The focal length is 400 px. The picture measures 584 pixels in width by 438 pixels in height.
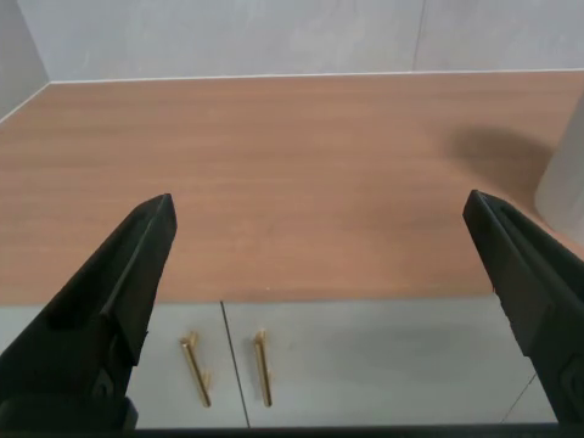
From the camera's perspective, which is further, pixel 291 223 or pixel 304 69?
pixel 304 69

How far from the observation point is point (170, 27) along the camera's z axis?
0.82m

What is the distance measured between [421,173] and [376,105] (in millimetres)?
258

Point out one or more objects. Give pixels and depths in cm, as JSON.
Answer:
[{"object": "cabinet doors", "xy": [393, 364], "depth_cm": 52.2}]

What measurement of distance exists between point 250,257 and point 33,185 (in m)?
0.35

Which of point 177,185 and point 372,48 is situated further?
point 372,48

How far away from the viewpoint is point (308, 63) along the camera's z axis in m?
0.88

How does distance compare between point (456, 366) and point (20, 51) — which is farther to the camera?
point (20, 51)

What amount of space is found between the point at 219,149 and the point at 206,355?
0.31 m

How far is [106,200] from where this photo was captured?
0.52 metres

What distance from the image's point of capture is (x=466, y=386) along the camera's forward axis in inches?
22.60

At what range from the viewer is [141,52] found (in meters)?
0.85

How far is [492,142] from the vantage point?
643 mm

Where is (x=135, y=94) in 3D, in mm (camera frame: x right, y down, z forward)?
(-327, -261, 823)

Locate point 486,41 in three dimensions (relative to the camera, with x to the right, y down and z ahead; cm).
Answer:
(43.1, -39.3, 86.8)

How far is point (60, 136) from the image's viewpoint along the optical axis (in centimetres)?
66.4

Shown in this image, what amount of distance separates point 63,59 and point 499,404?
1.08 m

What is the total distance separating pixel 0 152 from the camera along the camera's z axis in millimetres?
622
